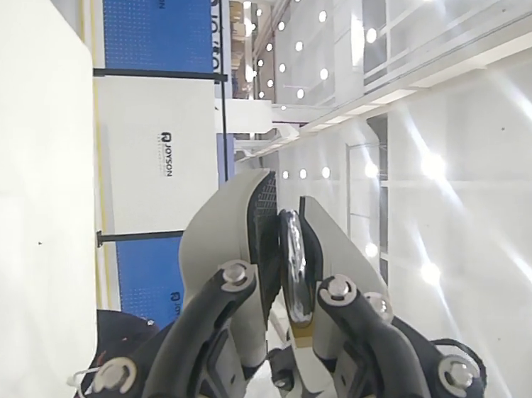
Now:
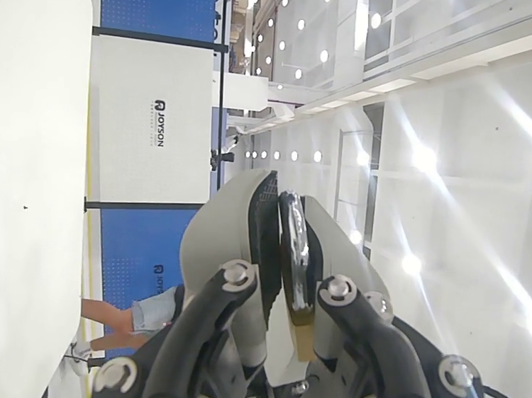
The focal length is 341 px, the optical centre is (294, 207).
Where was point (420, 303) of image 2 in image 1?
[441, 311]
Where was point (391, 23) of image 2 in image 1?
[386, 36]
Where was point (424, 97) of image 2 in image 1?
[426, 105]
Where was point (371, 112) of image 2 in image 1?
[375, 124]
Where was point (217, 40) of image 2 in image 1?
[217, 69]
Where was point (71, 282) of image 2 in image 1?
[87, 309]
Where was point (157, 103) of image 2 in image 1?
[163, 135]
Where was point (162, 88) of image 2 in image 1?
[166, 120]
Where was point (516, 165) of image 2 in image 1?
[525, 163]
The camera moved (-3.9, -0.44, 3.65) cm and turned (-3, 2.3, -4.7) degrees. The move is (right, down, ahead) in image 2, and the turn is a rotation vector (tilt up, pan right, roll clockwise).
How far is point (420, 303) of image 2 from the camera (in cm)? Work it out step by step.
In image 1: (441, 311)
Lens distortion: small
Without the rotation = (441, 311) rotated by (3, -2.3, 4.7) degrees = (415, 301)
Shift in x = 415 - 420 = -5 px, too small to triangulate
Depth by eye ≈ 492.2 cm
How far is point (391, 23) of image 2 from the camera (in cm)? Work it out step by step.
In image 1: (386, 36)
Lens distortion: small
Without the rotation = (386, 36) rotated by (3, -2.3, 4.7) degrees = (388, 23)
Shift in x = 388 - 391 = -3 px, too small to triangulate
Depth by eye ≈ 494.4 cm
